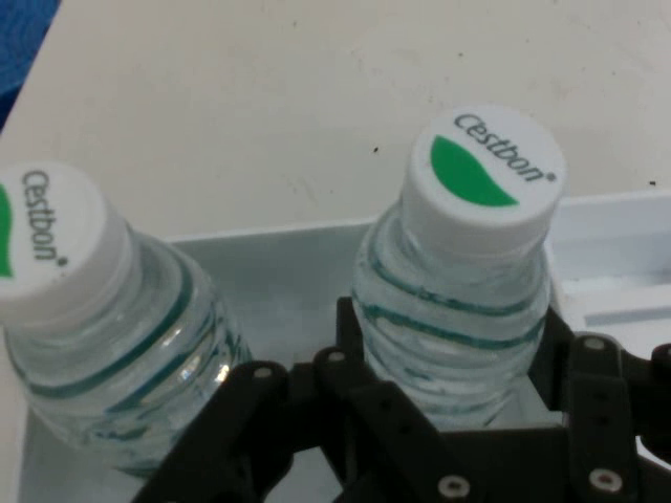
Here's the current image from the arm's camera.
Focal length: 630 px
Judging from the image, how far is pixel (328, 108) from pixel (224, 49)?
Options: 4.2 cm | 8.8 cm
8.8 cm
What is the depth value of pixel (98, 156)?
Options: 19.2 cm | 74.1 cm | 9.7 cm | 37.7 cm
37.7 cm
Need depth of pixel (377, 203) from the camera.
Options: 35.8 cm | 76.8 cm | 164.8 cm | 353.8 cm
35.8 cm
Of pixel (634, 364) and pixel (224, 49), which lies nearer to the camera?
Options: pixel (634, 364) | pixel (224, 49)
pixel (634, 364)
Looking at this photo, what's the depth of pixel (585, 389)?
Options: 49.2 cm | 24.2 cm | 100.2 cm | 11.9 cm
11.9 cm
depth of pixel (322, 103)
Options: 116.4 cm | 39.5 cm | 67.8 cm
39.5 cm
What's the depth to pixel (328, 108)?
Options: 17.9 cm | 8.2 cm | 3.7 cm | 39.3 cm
39.3 cm
